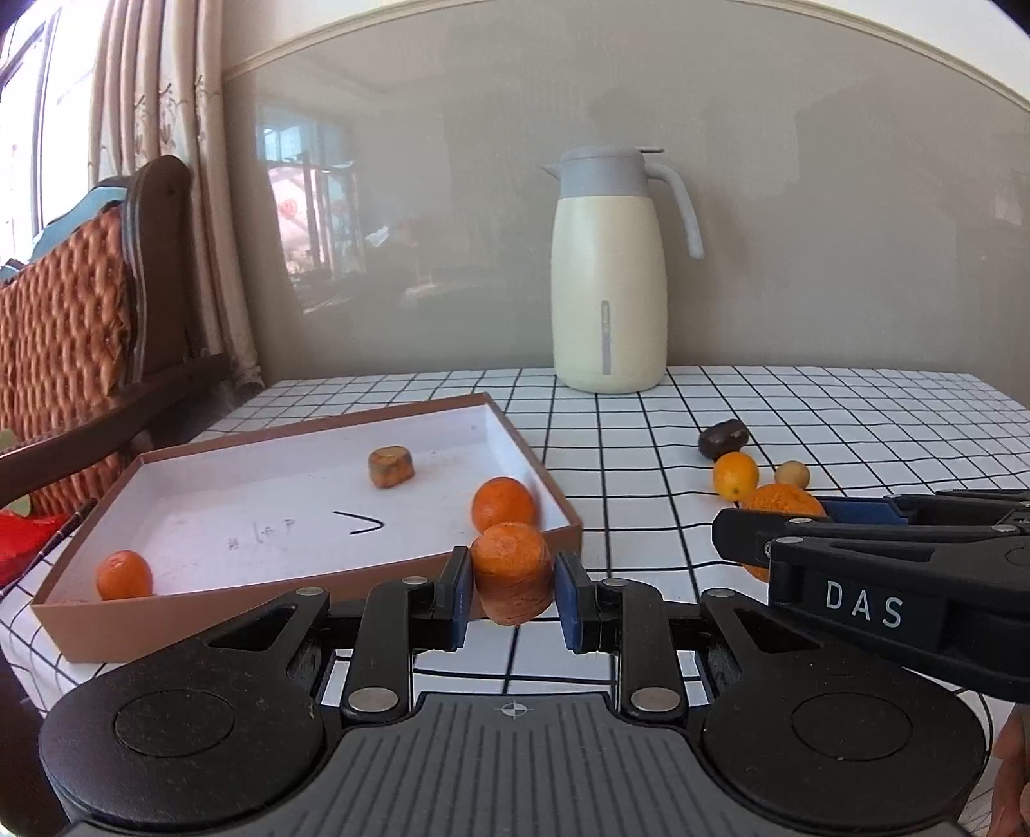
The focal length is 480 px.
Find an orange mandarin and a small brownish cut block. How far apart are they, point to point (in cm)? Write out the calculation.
Orange mandarin: at (504, 505), depth ~ 27.4 cm
Small brownish cut block: at (391, 466), depth ~ 34.4 cm
Difference across the image ~ 8.6 cm
Depth difference = 34.4 - 27.4 = 7.0 cm
Straight-line distance = sqrt(difference across the image**2 + depth difference**2) = sqrt(8.6**2 + 7.0**2) = 11.1 cm
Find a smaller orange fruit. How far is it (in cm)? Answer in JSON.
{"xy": [124, 574], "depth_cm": 21.0}
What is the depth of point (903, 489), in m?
0.28
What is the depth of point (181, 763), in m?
0.04
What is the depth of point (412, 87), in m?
0.51
